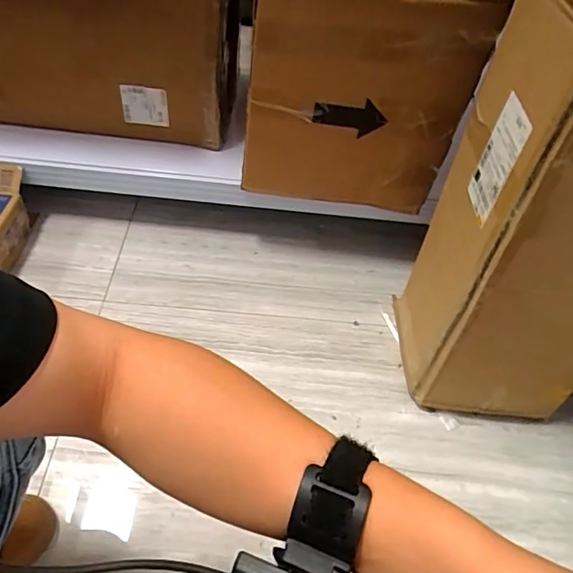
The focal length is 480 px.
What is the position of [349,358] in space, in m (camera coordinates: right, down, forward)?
(0.101, 0.117, 0.803)

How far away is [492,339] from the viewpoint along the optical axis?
0.61 metres

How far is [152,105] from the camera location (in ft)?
2.65

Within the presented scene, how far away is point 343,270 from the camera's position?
0.91 m

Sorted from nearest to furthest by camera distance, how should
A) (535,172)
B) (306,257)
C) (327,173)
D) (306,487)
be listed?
(306,487), (535,172), (327,173), (306,257)

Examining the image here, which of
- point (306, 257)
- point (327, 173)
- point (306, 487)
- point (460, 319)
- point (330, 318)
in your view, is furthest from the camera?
point (306, 257)

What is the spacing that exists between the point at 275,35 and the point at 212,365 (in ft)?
1.61

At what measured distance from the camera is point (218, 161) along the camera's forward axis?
0.86 m

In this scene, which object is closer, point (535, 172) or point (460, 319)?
point (535, 172)

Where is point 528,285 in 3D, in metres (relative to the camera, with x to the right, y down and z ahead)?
(0.264, -0.002, 0.544)

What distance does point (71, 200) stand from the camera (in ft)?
3.03

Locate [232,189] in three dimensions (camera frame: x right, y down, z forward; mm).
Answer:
(-96, -171, 830)

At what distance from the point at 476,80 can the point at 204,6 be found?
381mm

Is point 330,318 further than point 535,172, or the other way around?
point 330,318

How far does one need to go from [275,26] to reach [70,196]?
0.54 meters

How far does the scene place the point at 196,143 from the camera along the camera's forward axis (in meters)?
0.88

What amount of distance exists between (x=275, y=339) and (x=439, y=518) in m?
0.58

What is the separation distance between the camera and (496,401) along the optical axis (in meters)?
0.72

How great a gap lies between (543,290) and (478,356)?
0.13m

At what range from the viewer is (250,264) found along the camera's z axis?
89.6 centimetres

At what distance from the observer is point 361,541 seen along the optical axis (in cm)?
24.2

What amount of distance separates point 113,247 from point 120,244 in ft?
0.04

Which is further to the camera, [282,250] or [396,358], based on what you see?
[282,250]
